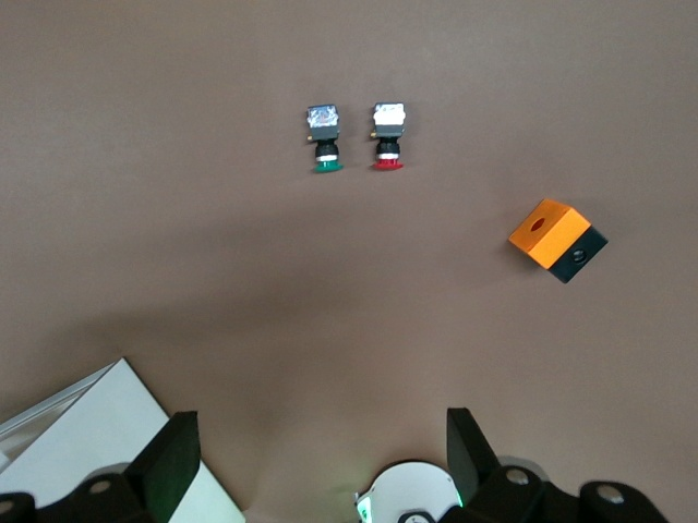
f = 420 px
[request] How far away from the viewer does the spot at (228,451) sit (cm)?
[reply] 68.5cm
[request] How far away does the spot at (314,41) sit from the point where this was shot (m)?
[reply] 0.504m
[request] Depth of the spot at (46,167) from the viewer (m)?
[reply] 0.556m
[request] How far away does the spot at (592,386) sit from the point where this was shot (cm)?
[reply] 63.5cm
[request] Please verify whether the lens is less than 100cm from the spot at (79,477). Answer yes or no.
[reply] yes
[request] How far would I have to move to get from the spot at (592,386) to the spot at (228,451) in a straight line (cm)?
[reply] 58.2cm
